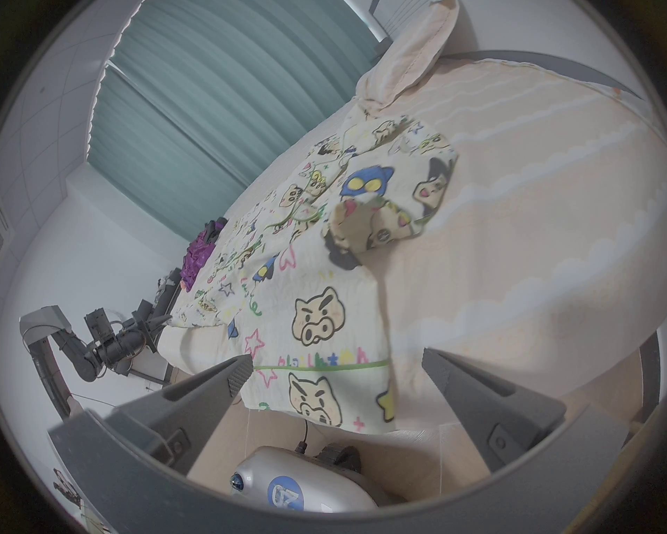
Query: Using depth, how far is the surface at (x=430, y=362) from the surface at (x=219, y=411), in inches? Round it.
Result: Roughly 4 inches
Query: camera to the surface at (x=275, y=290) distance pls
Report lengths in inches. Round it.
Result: Roughly 6 inches
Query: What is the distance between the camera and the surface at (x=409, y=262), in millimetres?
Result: Roughly 116 millimetres
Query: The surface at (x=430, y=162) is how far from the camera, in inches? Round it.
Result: Roughly 5 inches
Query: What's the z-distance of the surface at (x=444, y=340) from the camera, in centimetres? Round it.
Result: Roughly 8 centimetres
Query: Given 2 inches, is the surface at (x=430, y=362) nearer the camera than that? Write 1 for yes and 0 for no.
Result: 0
